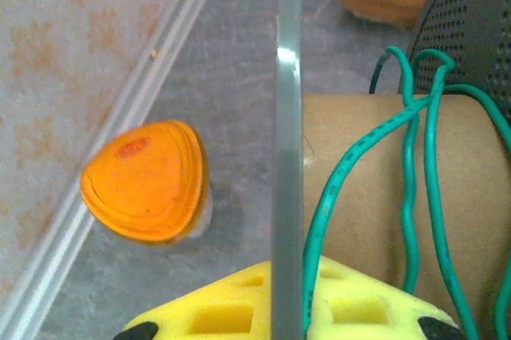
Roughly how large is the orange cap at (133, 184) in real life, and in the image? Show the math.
Physical size: about 9.2 cm
Endpoints: (82, 190), (209, 177)
Apparent size = sqrt((209 - 82)^2 + (190 - 177)^2) = 128 px
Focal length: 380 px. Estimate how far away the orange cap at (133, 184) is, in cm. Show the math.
Depth = focal length * physical size / apparent size = 380 * 9.2 / 128 = 27.3 cm
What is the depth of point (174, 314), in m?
0.07
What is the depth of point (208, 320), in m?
0.07
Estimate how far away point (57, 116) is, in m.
0.40
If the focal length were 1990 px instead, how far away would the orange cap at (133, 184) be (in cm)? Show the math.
Depth = focal length * physical size / apparent size = 1990 * 9.2 / 128 = 143.0 cm
